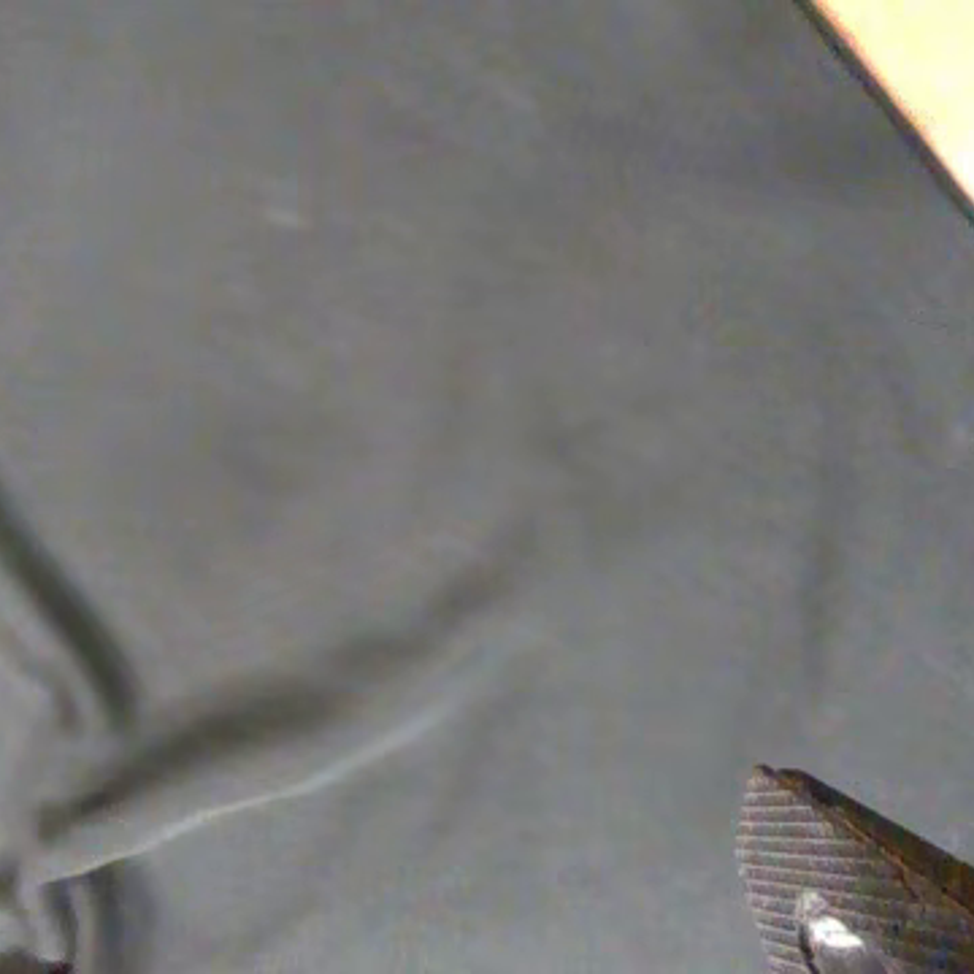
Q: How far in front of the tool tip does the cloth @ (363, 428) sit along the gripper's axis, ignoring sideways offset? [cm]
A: 13.1
